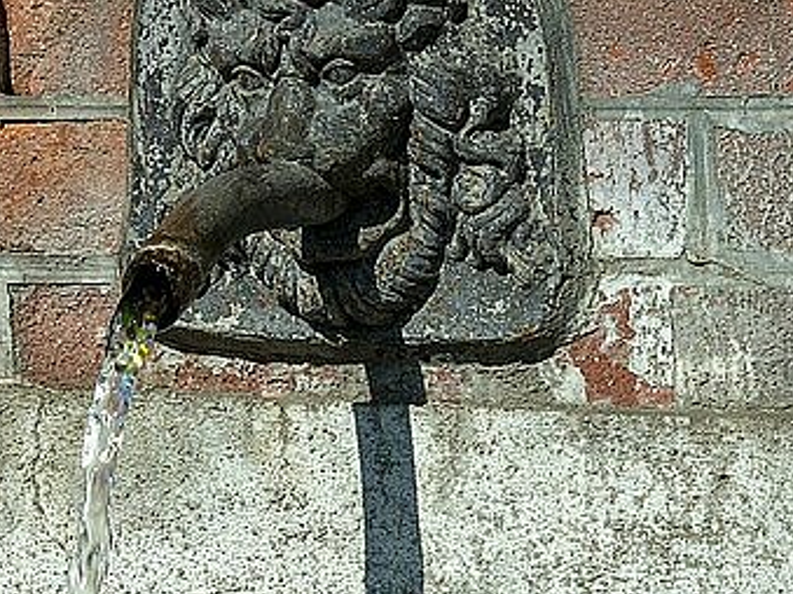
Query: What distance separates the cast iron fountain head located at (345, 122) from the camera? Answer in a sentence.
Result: By my estimate, the cast iron fountain head located at (345, 122) is 1.69 metres from the camera.
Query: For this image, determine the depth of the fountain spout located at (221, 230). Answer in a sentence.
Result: The estimated depth of the fountain spout located at (221, 230) from the camera is 1.62 metres.
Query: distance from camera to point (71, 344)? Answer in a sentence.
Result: The estimated depth of point (71, 344) from the camera is 1.81 metres.
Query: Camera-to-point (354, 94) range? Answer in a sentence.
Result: By my estimate, point (354, 94) is 1.70 metres from the camera.
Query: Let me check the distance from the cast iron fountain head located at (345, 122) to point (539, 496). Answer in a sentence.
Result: The segment joining the cast iron fountain head located at (345, 122) and point (539, 496) has a length of 0.23 metres.
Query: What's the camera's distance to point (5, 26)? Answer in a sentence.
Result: Looking through the camera, point (5, 26) is about 1.78 metres away.
